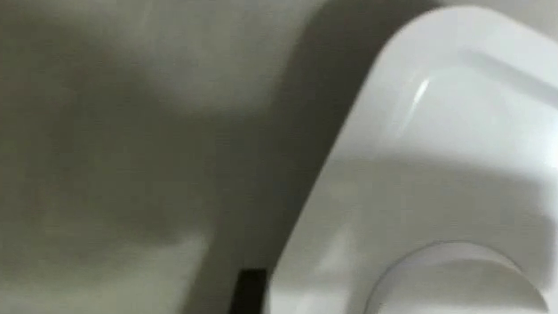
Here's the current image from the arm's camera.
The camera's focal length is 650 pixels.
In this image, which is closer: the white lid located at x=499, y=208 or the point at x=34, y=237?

Looks like the white lid located at x=499, y=208.

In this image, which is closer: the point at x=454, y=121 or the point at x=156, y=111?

Looks like the point at x=454, y=121.

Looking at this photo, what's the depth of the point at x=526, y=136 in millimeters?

It's 170mm away.

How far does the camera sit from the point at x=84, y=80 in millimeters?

Estimated at 194mm.

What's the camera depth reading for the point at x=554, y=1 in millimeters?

Maybe 188mm.

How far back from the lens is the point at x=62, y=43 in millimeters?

It's about 192mm away.

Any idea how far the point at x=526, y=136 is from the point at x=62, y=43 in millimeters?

About 130mm apart.

